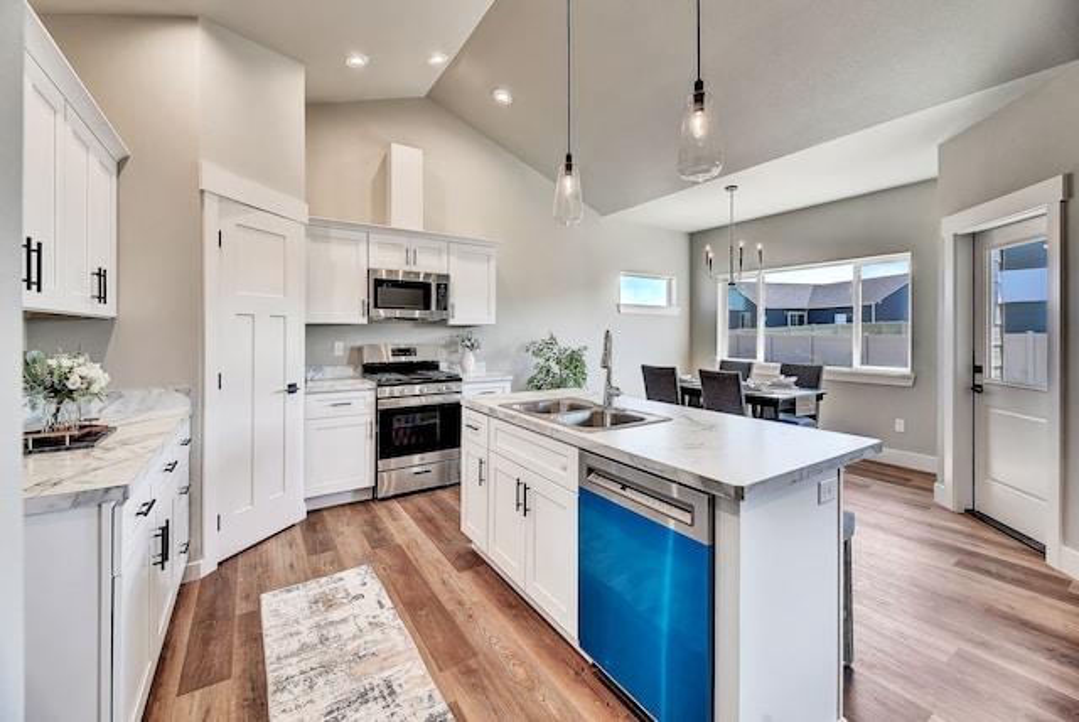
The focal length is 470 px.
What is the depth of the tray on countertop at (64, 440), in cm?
171.0
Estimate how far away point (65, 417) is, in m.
1.841
